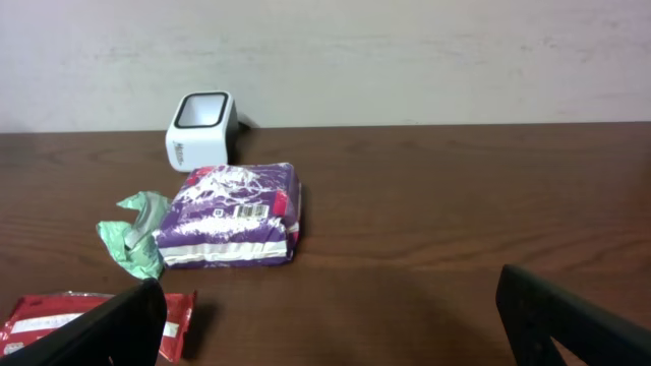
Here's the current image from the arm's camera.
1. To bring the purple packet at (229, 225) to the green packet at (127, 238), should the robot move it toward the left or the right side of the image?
left
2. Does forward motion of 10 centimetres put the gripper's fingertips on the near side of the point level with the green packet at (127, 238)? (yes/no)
yes
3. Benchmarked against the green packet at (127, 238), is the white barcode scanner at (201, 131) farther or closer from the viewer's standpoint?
farther
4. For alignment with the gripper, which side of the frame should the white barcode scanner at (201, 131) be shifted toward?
right
